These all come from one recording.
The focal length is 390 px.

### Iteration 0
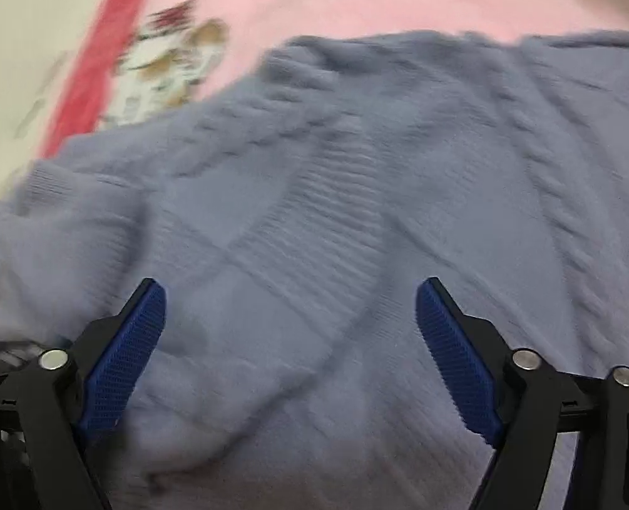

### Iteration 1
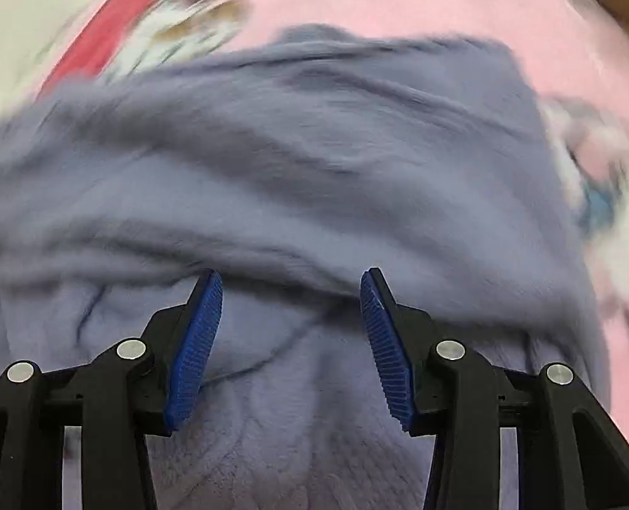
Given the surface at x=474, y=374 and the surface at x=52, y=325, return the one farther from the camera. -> It would be the surface at x=52, y=325.
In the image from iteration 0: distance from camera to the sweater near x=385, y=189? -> The sweater near x=385, y=189 sits about 0.230 m away.
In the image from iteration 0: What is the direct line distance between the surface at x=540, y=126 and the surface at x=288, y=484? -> 0.252 m
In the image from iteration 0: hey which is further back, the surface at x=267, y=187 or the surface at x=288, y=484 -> I think the surface at x=267, y=187.
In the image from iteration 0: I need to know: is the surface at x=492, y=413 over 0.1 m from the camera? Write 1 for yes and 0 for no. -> 0
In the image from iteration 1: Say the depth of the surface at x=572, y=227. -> It's about 0.175 m away.
